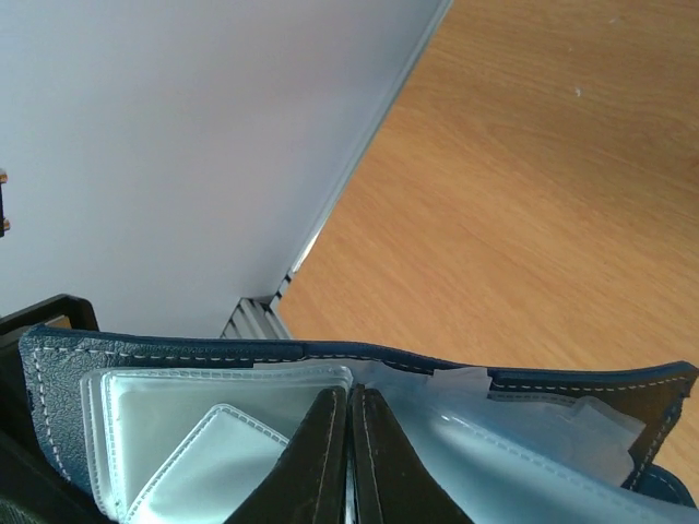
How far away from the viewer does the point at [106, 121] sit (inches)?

It's about 17.5 in away.

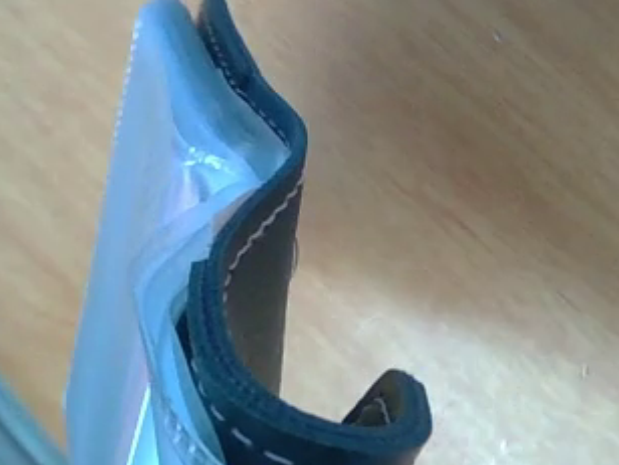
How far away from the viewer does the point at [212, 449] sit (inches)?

It's about 2.4 in away.

